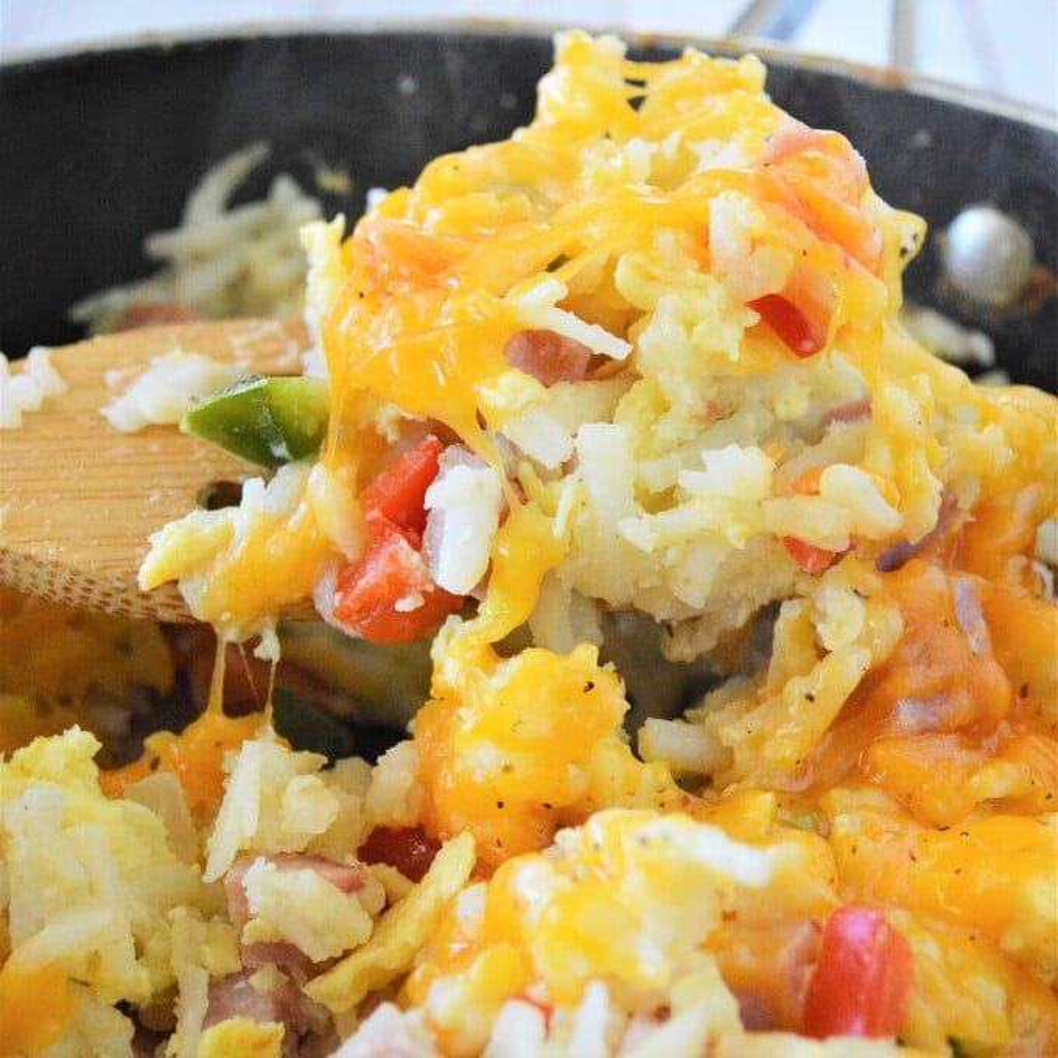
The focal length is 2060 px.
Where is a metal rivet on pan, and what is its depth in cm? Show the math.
Position in the image: (988, 257)
Edge pixels: (962, 212), (1015, 302)
Apparent span = sqrt((1015 - 962)^2 + (302 - 212)^2) = 104 px
Physical span: about 1.3 cm
Distance from the camera = focal length * physical span / apparent span = 2060 * 1.3 / 104 = 25.8 cm
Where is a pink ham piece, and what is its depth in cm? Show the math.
Position in the image: (283, 864)
Edge pixels: (240, 949), (335, 861)
Apparent span = sqrt((335 - 240)^2 + (949 - 861)^2) = 129 px
Physical span: about 1.2 cm
Distance from the camera = focal length * physical span / apparent span = 2060 * 1.2 / 129 = 19.2 cm
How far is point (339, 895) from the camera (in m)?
0.195
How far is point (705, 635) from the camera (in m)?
0.212
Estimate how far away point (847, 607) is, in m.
0.202
